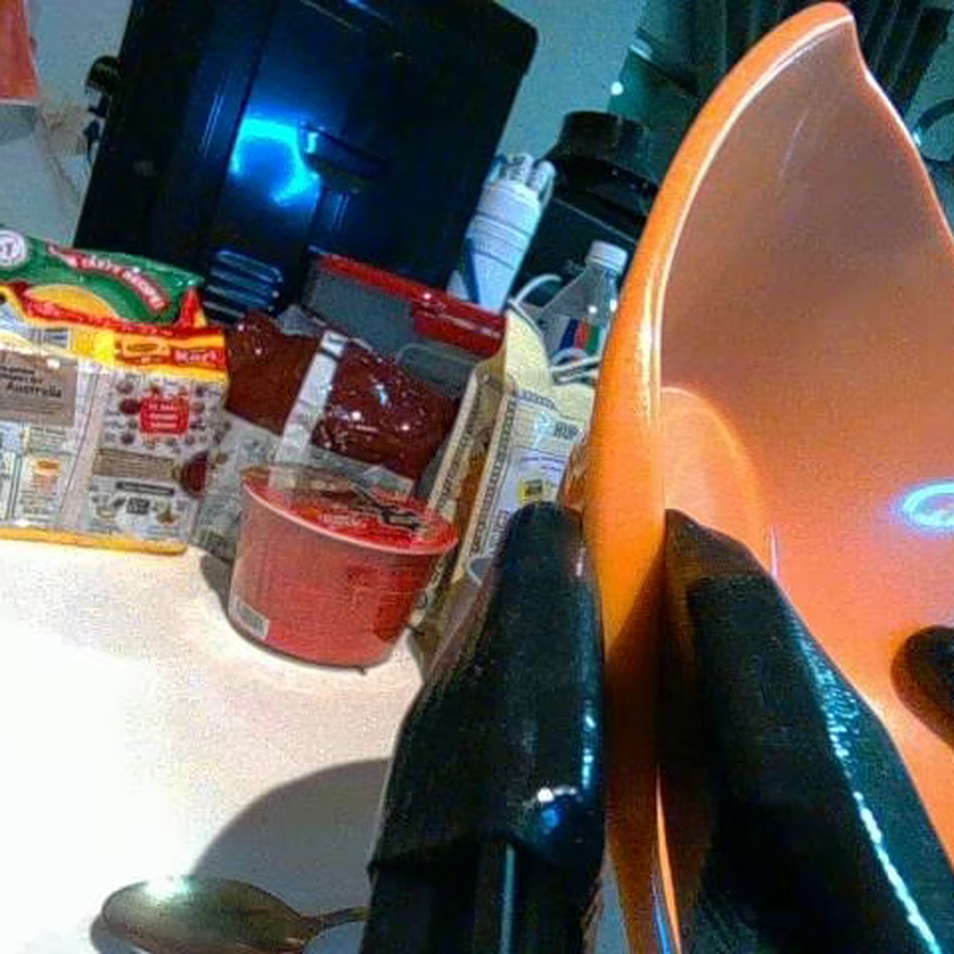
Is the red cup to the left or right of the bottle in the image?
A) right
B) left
B) left
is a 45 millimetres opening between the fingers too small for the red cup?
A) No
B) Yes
B) Yes
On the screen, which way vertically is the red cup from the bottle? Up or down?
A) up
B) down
B) down
